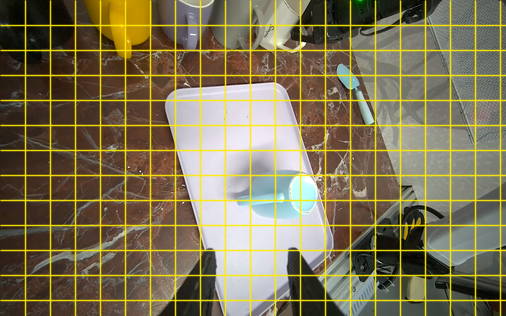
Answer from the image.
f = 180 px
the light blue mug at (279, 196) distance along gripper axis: 5.8 inches
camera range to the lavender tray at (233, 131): 13.7 inches
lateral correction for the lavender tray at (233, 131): left
